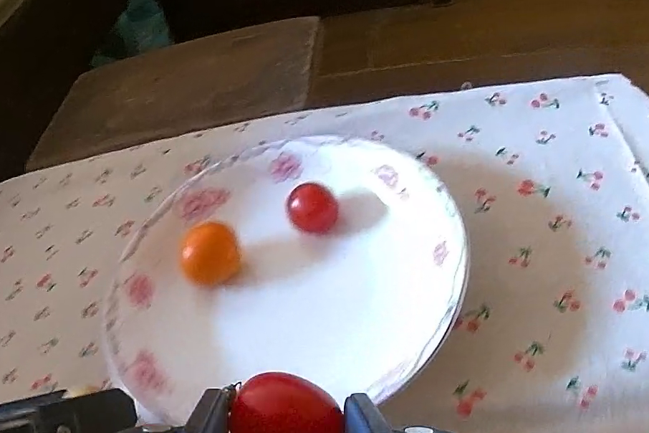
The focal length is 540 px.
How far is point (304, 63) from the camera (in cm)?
42.0
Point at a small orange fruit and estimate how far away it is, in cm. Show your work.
Position in the image: (208, 256)
Edges: (201, 223), (216, 284)
Size in the image = √((216 - 201)² + (284 - 223)²) = 63 px
True size ≈ 3.4 cm
Depth = focal length · true size / size in the image = 540 · 3.4 / 63 = 29.1 cm
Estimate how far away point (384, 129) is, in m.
0.33
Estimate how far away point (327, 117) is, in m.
0.35
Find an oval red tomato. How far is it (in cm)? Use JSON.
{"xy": [284, 421], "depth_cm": 13.1}
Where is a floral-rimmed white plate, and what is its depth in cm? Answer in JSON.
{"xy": [351, 307], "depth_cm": 26.2}
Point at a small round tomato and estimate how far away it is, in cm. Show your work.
Position in the image: (311, 207)
Edges: (286, 208), (338, 208)
Size in the image = 338 - 286 = 52 px
True size ≈ 2.8 cm
Depth = focal length · true size / size in the image = 540 · 2.8 / 52 = 29.1 cm
